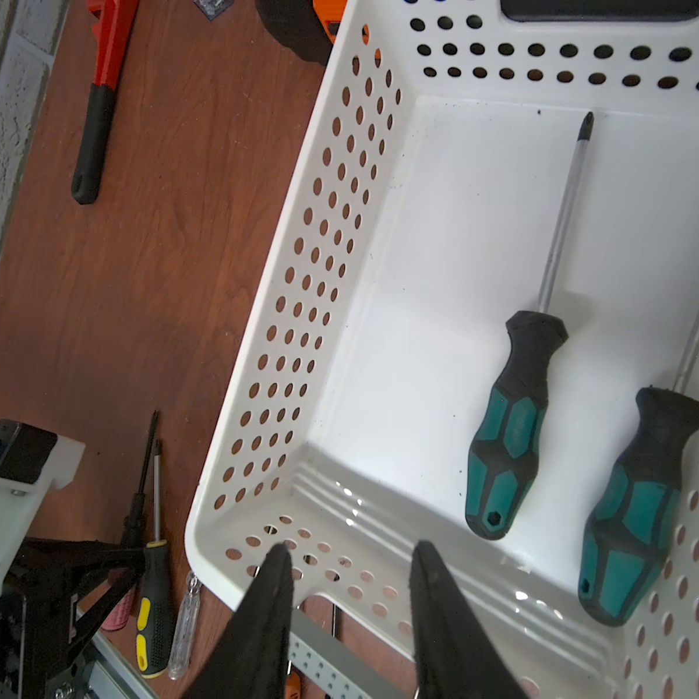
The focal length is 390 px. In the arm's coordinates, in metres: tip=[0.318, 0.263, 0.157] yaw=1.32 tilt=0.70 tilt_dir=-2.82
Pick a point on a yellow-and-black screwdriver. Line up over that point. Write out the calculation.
Yellow-and-black screwdriver: pixel (154, 620)
Spot straight below the gripper: (454, 462)
Error right in the image: about -0.220 m
Error up in the image: about -0.118 m
Image right, in the arm's axes = (cos(yaw), sin(yaw)) = (cos(1.32), sin(1.32)) = (0.248, 0.969)
Image up, in the arm's axes = (-sin(yaw), cos(yaw)) = (-0.969, 0.248)
Move = error right * image right + error up * image up = -0.220 * (0.248, 0.969) + (-0.118) * (-0.969, 0.248) = (0.060, -0.242) m
Goal = tip + move = (0.318, 0.263) + (0.060, -0.242) = (0.378, 0.021) m
Length of the move = sqrt(0.060^2 + (-0.242)^2) = 0.249 m
Lined up to begin with (within 0.02 m)? 0.249 >= 0.02, so no
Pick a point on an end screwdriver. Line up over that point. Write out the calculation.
End screwdriver: pixel (503, 457)
Spot straight below the gripper: (454, 462)
Error right in the image: about 0.028 m
Error up in the image: about 0.008 m
Image right, in the arm's axes = (cos(yaw), sin(yaw)) = (cos(1.32), sin(1.32)) = (0.248, 0.969)
Image up, in the arm's axes = (-sin(yaw), cos(yaw)) = (-0.969, 0.248)
Move = error right * image right + error up * image up = 0.028 * (0.248, 0.969) + 0.008 * (-0.969, 0.248) = (-0.001, 0.029) m
Goal = tip + move = (0.318, 0.263) + (-0.001, 0.029) = (0.317, 0.292) m
Length of the move = sqrt((-0.001)^2 + 0.029^2) = 0.029 m
Lined up to begin with (within 0.02 m)? 0.029 >= 0.02, so no
